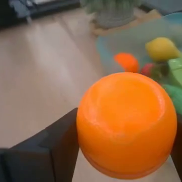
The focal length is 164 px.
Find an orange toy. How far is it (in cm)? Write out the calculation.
Position in the image: (126, 124)
Edges: (76, 125), (176, 125)
Size in pixels = 176 - 76 = 100 px
Actual size ≈ 5.0 cm
Distance = focal length × actual size / size in pixels = 164 × 5.0 / 100 = 8.2 cm
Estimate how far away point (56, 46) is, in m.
0.38
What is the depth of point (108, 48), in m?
0.28
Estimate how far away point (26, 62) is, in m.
0.35
